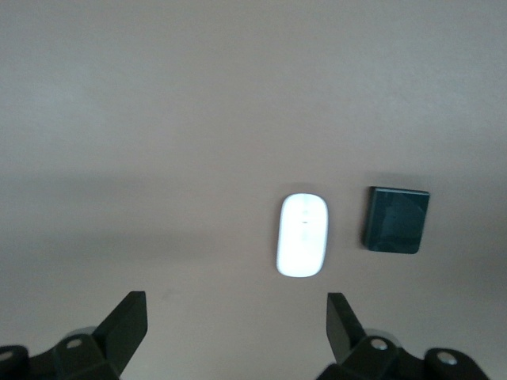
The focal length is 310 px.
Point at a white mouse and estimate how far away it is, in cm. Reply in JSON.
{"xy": [303, 218], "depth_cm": 38.2}
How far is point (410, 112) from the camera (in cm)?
37.7
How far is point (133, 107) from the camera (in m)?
0.370
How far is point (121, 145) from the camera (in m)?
0.378
